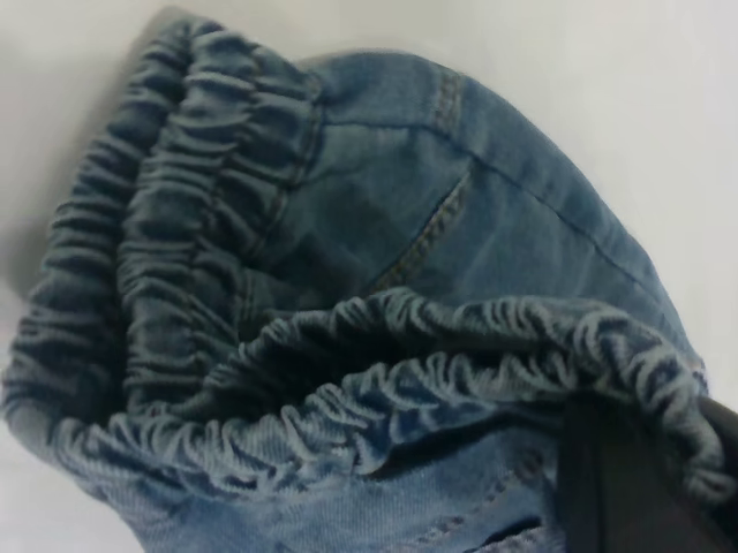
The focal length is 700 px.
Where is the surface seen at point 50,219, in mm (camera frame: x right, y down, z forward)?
(-75, -15, 163)

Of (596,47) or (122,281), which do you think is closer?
(122,281)

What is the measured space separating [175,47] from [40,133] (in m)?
0.04

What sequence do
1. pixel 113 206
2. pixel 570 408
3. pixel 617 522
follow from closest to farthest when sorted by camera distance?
pixel 617 522
pixel 570 408
pixel 113 206

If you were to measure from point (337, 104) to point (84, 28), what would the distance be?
0.07 meters

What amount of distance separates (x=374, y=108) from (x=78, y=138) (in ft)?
0.25

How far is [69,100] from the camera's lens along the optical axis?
0.514 ft

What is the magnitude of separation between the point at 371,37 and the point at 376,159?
0.03 m

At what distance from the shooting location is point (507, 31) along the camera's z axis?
0.23m

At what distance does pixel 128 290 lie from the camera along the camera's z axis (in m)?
0.16

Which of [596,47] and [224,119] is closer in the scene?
[224,119]

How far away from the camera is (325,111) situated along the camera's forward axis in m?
0.19

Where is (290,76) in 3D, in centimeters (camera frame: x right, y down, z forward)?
(-2.2, -5.3, 18.1)

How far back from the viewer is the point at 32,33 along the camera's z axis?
0.15 meters

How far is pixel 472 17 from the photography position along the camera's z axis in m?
0.22

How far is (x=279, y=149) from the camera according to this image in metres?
0.18

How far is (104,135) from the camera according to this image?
16.2cm
